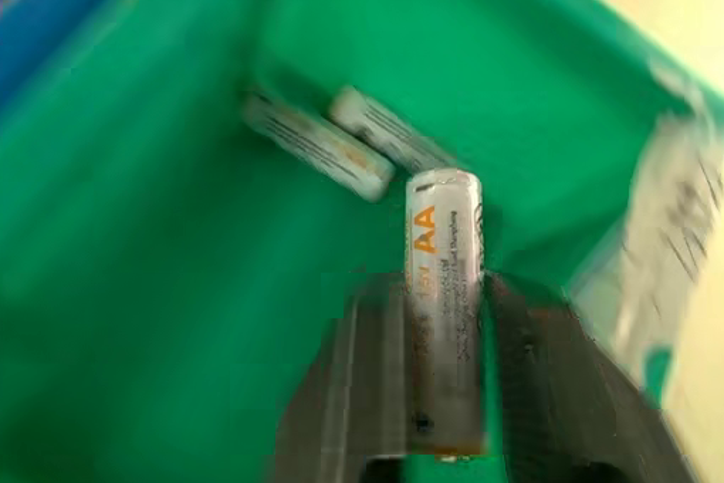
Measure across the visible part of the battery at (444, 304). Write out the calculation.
True size ≈ 4.9 cm
Opposite edges: (442, 169), (447, 455)
Size in pixels = √((447 − 442)² + (455 − 169)²) = 286 px
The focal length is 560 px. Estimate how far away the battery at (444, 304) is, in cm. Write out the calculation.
Distance from the camera = focal length × true size / size in pixels = 560 × 4.9 / 286 = 9.6 cm
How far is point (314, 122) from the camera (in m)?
0.20
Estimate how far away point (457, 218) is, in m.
0.10
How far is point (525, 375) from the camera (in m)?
0.07
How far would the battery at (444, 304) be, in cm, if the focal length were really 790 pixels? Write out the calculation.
Distance from the camera = focal length × true size / size in pixels = 790 × 4.9 / 286 = 13.5 cm
